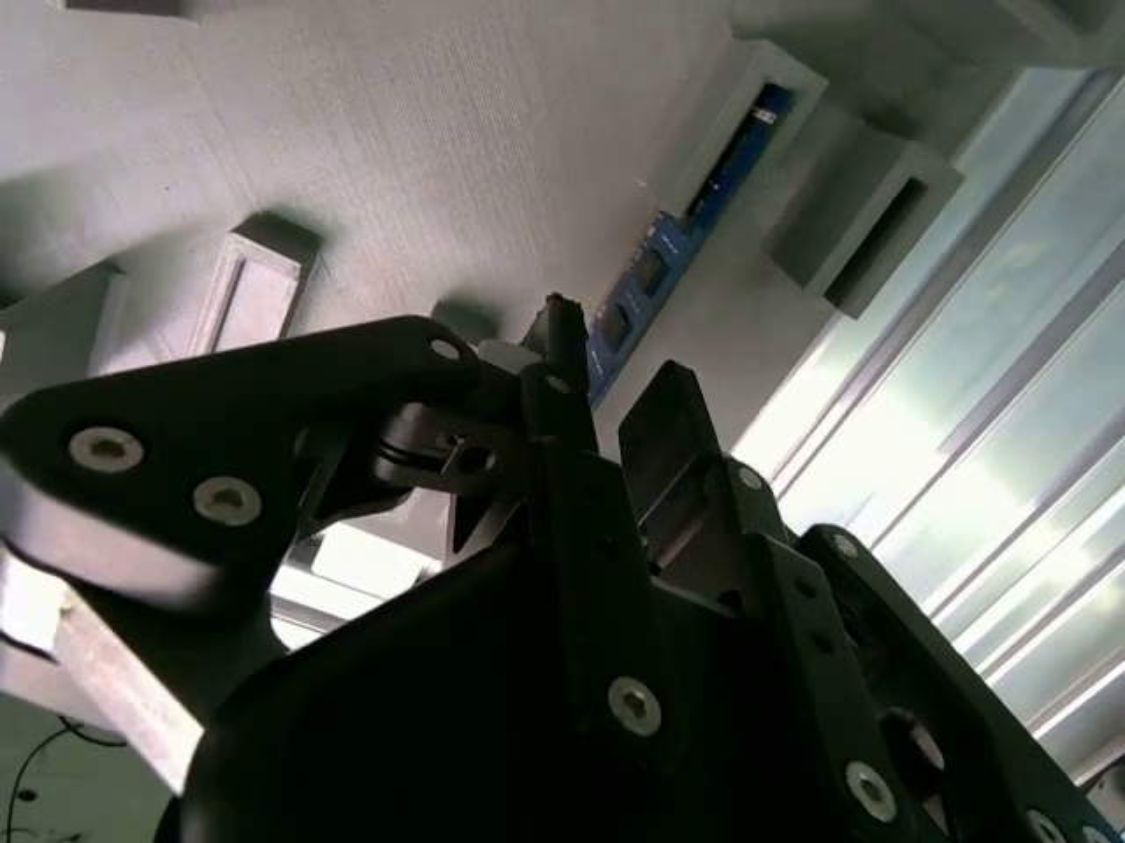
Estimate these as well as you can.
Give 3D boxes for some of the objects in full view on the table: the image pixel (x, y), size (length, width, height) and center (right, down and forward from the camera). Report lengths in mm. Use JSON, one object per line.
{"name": "gray rectangular block", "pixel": [719, 100], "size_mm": [35, 16, 26], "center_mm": [33, -60, 143]}
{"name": "gray rectangular block", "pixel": [853, 227], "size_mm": [34, 16, 26], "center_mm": [64, -46, 153]}

